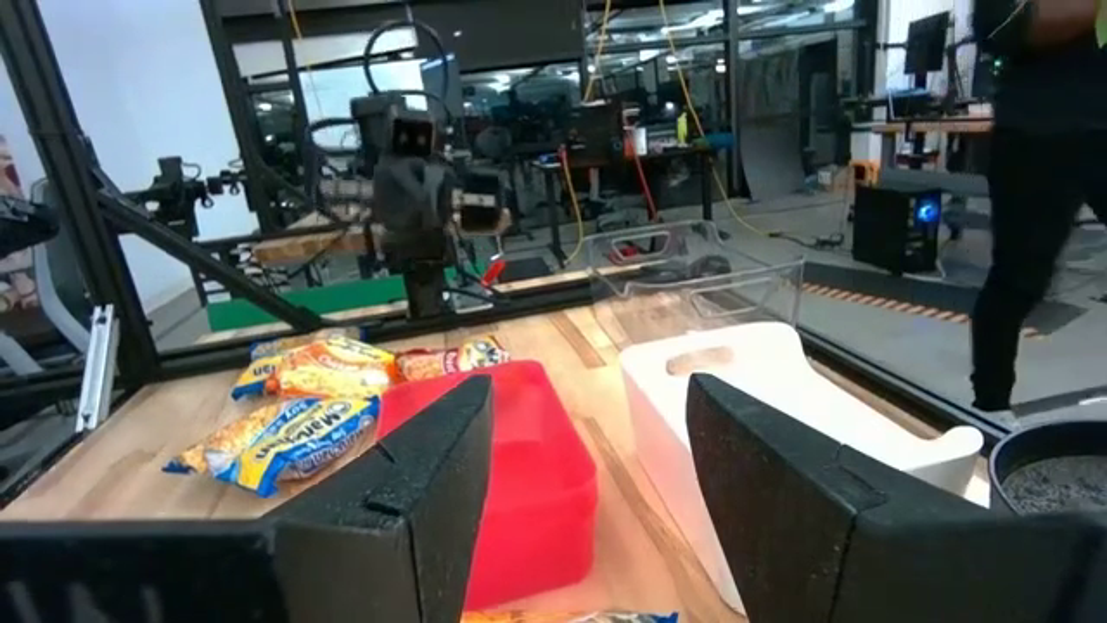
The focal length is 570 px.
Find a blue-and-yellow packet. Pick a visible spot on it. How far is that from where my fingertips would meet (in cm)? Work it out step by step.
Where the fingertips would meet: pixel (607, 408), depth: about 10.9 cm
Blue-and-yellow packet: pixel (317, 426), depth: about 46.2 cm
Ahead = object depth - fingertip depth = 46.2 - 10.9 = 35.3 cm
Right of the fingertips: about -20.4 cm
Down from the fingertips: about 7.6 cm
Distance = sqrt(ahead^2 + right^2 + down^2) = sqrt(35.3^2 + (-20.4)^2 + 7.6^2) = 41.5 cm
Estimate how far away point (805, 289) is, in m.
3.329
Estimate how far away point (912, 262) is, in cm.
333.2
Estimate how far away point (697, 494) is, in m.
0.299
